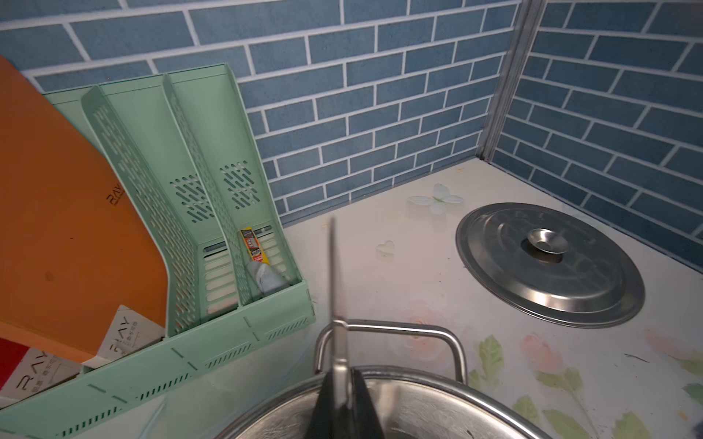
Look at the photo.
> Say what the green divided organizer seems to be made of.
Plastic
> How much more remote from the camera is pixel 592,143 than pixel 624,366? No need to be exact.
by 188 millimeters
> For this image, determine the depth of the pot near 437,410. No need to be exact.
I'd say 147 millimeters.
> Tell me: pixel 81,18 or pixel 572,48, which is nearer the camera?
Pixel 81,18 is nearer the lens.
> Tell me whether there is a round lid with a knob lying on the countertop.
Yes, a round lid with a knob is lying on the right side of the countertop.
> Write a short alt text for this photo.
A metal pot, its lid and a green organizer sit on a floral countertop against a blue brick-patterned wall.
